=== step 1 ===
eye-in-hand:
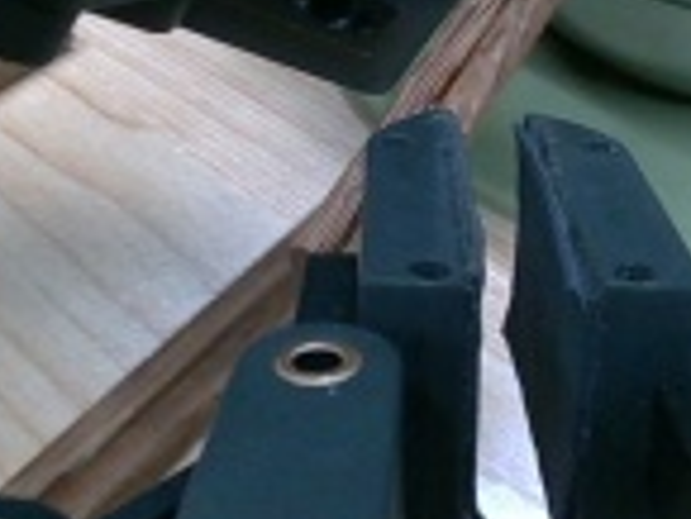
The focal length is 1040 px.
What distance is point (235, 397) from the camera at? 6.9 centimeters
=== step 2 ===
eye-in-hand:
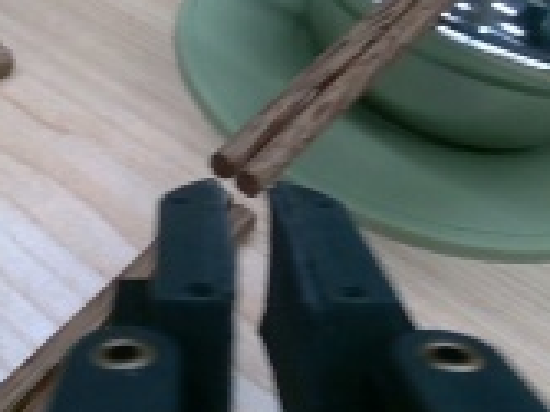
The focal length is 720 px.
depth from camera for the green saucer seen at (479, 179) 20.6 centimeters
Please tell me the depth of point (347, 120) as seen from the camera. 20.9 centimeters
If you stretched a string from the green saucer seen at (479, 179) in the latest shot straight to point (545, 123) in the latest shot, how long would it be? 2.2 centimeters
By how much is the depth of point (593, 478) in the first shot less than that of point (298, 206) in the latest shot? 2.1 centimeters
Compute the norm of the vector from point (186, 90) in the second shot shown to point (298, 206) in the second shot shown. 12.0 centimeters
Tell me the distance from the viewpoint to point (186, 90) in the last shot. 21.1 centimeters
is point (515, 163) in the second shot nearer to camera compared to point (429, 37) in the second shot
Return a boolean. False
